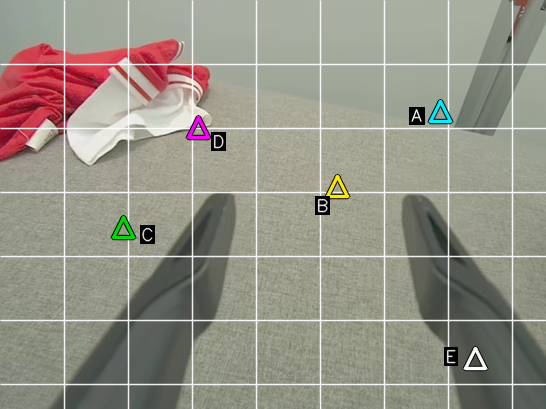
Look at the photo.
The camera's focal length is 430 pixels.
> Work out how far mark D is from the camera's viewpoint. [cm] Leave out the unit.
37.9
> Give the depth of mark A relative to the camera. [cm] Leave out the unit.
73.3
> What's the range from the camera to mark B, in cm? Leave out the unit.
32.2
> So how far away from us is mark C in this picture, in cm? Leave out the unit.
27.3
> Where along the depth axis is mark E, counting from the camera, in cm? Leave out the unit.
6.8
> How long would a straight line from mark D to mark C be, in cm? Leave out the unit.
13.8
